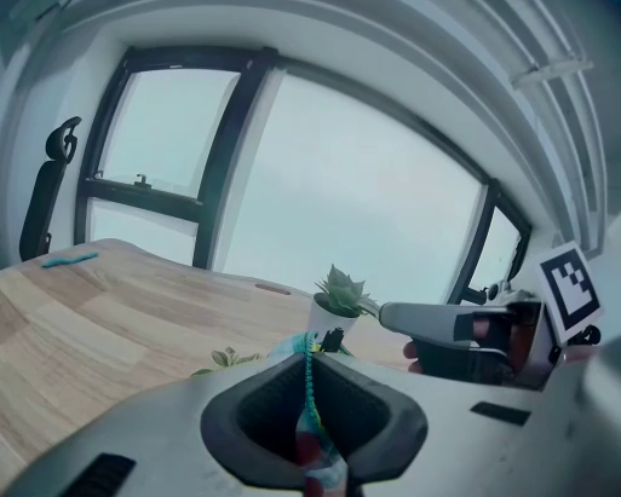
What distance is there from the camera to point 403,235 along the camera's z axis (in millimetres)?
1040

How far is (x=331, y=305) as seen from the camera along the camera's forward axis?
1.134 feet

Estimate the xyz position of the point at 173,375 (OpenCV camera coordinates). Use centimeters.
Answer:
(-19.1, 17.3, 18.1)

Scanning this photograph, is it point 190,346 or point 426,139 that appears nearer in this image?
point 190,346

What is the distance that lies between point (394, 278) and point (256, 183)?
968mm

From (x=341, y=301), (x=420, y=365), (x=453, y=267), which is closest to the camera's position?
(x=420, y=365)

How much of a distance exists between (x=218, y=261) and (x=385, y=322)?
3.082 ft

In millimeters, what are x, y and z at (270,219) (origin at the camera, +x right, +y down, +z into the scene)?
(-202, -150, 915)

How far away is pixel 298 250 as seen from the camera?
0.962 metres

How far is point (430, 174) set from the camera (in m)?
0.998

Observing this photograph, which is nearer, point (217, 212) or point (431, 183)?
point (217, 212)

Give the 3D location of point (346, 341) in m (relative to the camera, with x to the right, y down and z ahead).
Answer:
(0.091, 0.229, 0.412)

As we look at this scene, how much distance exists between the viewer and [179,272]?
47.0 centimetres

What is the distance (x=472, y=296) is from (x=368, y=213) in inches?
45.22

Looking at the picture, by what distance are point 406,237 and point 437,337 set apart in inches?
41.84

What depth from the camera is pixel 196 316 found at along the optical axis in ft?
1.062

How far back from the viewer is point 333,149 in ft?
2.939

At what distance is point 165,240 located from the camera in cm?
80.4

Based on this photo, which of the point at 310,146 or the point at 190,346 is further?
the point at 310,146

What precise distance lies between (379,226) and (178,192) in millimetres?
1093

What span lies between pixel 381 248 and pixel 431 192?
19.30 inches

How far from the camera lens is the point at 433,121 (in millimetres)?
850

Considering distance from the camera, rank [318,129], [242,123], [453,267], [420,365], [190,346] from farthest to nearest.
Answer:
[453,267]
[318,129]
[242,123]
[190,346]
[420,365]
